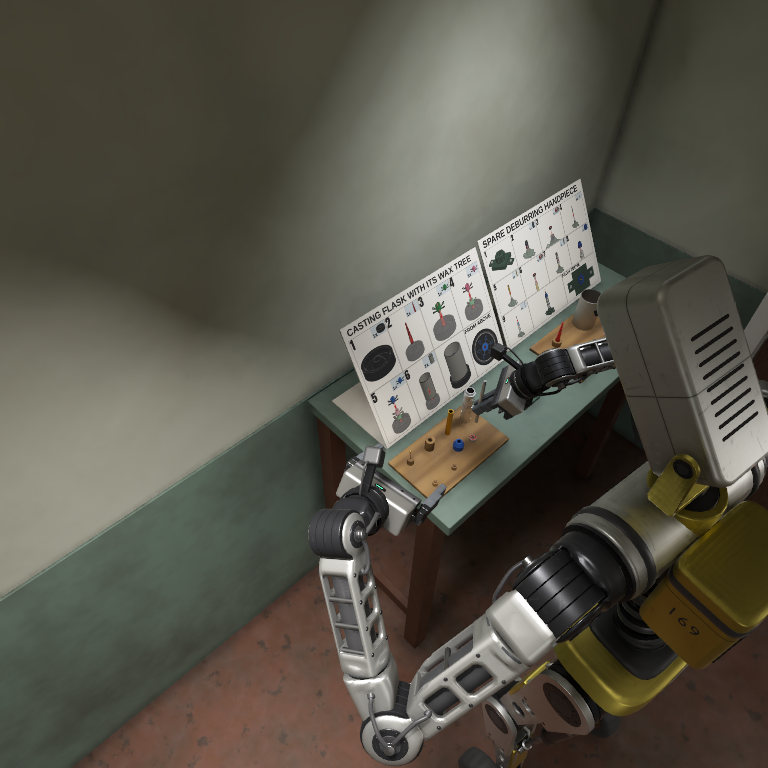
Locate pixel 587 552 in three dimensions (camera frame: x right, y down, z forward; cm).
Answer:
(25.4, 21.1, 79.1)

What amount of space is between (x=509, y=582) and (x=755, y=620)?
4.616 feet

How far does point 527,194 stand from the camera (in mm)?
1723

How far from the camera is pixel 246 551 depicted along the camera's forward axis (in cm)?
173.6

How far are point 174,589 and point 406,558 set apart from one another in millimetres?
839

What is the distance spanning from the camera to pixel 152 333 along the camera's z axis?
3.552 feet

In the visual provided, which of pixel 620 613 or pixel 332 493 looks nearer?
pixel 620 613

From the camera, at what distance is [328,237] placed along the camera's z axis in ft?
4.127

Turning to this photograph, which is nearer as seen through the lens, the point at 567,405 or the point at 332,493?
the point at 567,405

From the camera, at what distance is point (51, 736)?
5.158ft

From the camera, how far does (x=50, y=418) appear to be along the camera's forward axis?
1.034 metres

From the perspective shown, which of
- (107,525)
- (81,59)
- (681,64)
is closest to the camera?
(81,59)

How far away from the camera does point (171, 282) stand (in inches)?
41.33

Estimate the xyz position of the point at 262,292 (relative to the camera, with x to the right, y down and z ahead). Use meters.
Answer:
(-0.233, -0.176, 1.215)

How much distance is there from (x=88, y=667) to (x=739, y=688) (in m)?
1.836

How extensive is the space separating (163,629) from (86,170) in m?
1.248

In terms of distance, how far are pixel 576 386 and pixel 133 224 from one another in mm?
1079

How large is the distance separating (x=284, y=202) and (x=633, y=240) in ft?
4.416

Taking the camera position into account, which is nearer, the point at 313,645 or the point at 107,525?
the point at 107,525

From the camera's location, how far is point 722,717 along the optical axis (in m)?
1.853

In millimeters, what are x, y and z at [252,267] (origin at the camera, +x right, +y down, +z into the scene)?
(-241, -213, 1159)

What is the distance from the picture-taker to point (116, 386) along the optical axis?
1.093m

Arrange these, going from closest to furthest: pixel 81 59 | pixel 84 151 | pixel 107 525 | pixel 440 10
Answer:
pixel 81 59 < pixel 84 151 < pixel 440 10 < pixel 107 525
